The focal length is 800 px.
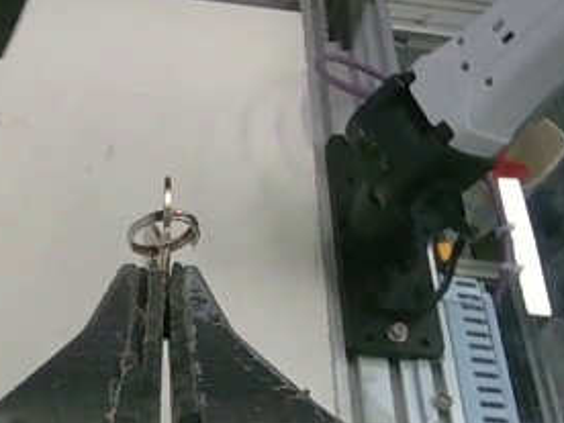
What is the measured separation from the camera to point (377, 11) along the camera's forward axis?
31.90 inches

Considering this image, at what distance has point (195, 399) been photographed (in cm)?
8.3

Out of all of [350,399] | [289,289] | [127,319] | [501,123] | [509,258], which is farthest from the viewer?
[509,258]

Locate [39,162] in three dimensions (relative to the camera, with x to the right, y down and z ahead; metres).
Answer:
(-0.188, -0.038, 0.603)

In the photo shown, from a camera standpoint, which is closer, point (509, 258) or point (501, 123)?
point (501, 123)

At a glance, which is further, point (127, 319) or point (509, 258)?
point (509, 258)

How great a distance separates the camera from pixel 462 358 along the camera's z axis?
59.4 cm

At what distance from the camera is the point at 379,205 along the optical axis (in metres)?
0.563

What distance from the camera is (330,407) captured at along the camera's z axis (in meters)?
0.546

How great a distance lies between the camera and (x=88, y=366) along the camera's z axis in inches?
3.58

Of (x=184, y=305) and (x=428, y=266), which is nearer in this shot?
(x=184, y=305)

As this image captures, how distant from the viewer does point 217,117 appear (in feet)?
2.207

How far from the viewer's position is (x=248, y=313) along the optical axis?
1.859 feet

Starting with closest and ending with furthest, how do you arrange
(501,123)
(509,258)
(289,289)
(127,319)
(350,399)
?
(127,319) → (501,123) → (350,399) → (289,289) → (509,258)

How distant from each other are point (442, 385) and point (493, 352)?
0.052 metres

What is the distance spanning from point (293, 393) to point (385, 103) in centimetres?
45.4

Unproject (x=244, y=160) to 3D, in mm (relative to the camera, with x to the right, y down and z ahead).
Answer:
(-32, -41, 652)

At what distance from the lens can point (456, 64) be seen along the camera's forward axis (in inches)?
19.64

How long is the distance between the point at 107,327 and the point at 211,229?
1.644 ft

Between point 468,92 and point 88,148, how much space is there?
0.294 m

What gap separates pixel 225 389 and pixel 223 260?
1.664 feet

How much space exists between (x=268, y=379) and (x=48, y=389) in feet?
0.081

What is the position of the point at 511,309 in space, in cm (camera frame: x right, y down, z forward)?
(16.9, 7.3, 63.0)
